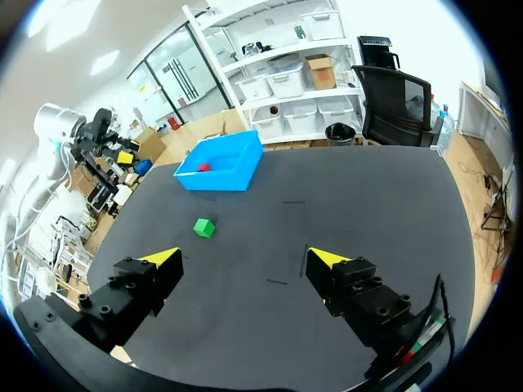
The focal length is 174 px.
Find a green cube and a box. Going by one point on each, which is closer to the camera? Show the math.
Green cube: pixel (203, 228), depth ≈ 34.7 cm
Box: pixel (219, 178), depth ≈ 40.6 cm
Comparison: 34.7 < 40.6
Closer: green cube
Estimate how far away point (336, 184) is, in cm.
32.7
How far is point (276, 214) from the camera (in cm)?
33.7
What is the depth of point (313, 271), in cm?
9.5
